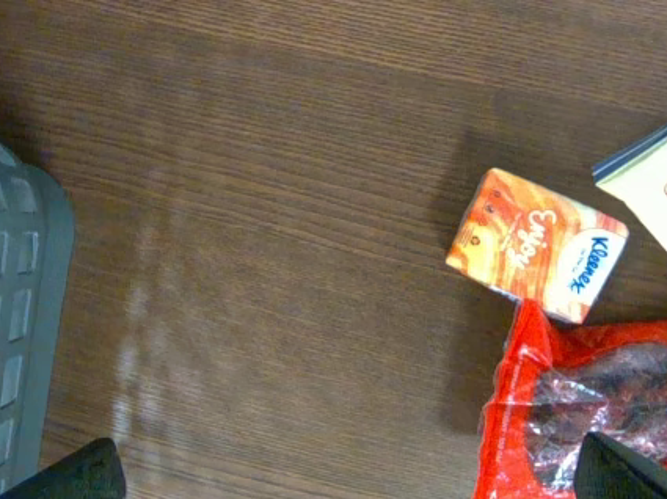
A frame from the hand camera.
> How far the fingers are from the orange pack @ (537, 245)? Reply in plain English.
Estimated at 18.7 cm.
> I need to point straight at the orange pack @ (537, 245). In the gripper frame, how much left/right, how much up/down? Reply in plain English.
It's 9.1 cm right and 2.1 cm down in the gripper's frame.
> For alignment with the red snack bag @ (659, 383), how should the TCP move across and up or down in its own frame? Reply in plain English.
Move 14.9 cm right and 7.8 cm down.
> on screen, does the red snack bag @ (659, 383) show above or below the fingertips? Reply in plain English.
In the photo, the red snack bag @ (659, 383) is above the fingertips.
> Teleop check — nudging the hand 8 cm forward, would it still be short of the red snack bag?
Yes.
